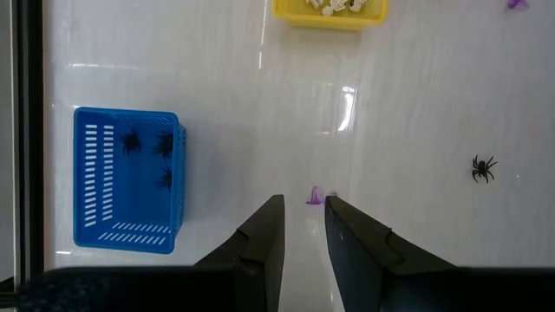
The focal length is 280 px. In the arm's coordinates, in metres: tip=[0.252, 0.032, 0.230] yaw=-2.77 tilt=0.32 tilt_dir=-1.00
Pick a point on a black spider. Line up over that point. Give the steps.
Black spider: pixel (165, 147)
Where the gripper would land: (301, 166)
Offset right in the image ≈ -0.167 m
Offset up in the image ≈ 0.023 m
Image right, in the arm's axes = (cos(yaw), sin(yaw)) = (cos(-2.77), sin(-2.77)) = (-0.932, -0.363)
Image up, in the arm's axes = (-sin(yaw), cos(yaw)) = (0.363, -0.932)
Move = offset right × image right + offset up × image up = -0.167 × (-0.932, -0.363) + 0.023 × (0.363, -0.932) = (0.164, 0.039) m
New position = tip + move = (0.252, 0.032) + (0.164, 0.039) = (0.416, 0.071) m
Distance to move = √(0.164² + 0.039²) = 0.169 m
Already lined up (within 0.02 m)? 0.169 ≥ 0.02, so no
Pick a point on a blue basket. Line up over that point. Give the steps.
Blue basket: pixel (127, 200)
Where the gripper would land: (301, 166)
Offset right in the image ≈ -0.219 m
Offset up in the image ≈ -0.044 m
Image right, in the arm's axes = (cos(yaw), sin(yaw)) = (cos(-2.77), sin(-2.77)) = (-0.932, -0.363)
Image up, in the arm's axes = (-sin(yaw), cos(yaw)) = (0.363, -0.932)
Move = offset right × image right + offset up × image up = -0.219 × (-0.932, -0.363) + (-0.044) × (0.363, -0.932) = (0.188, 0.121) m
New position = tip + move = (0.252, 0.032) + (0.188, 0.121) = (0.440, 0.153) m
Distance to move = √(0.188² + 0.121²) = 0.224 m
Already lined up (within 0.02 m)? 0.224 ≥ 0.02, so no
